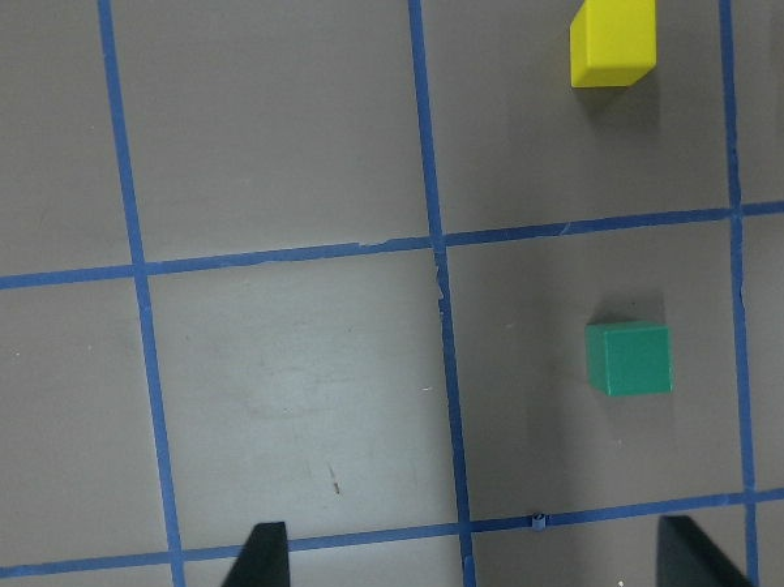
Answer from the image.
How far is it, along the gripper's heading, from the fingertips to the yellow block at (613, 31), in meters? about 0.292m
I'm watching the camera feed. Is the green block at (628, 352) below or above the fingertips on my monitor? above
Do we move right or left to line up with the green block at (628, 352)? right
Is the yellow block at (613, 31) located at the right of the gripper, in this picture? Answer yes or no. yes
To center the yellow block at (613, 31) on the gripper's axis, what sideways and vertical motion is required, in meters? 0.120m right, 0.225m up
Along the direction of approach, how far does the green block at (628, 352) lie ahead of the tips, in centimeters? about 28.5cm
